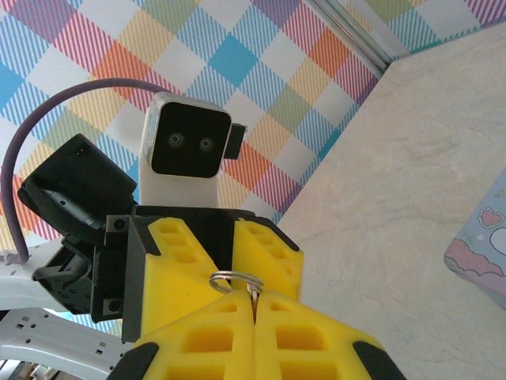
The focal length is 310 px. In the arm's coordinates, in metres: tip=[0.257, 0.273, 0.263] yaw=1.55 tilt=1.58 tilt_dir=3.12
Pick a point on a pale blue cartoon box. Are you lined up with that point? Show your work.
Pale blue cartoon box: at (475, 255)
Where the gripper would land, going straight down: below the image
Gap right in the image ≈ 0.053 m
Gap up in the image ≈ 0.121 m
Image right, in the arm's axes = (cos(yaw), sin(yaw)) = (cos(1.55), sin(1.55)) = (0.021, 1.000)
Image up, in the arm's axes = (-sin(yaw), cos(yaw)) = (-1.000, 0.021)
Move = gap right × image right + gap up × image up = 0.053 × (0.021, 1.000) + 0.121 × (-1.000, 0.021) = (-0.120, 0.056) m
New position = tip + move = (0.257, 0.273) + (-0.120, 0.056) = (0.137, 0.329) m
Distance to move = √((-0.120)² + 0.056²) = 0.132 m
Lined up (within 0.02 m)? 0.132 ≥ 0.02, so no
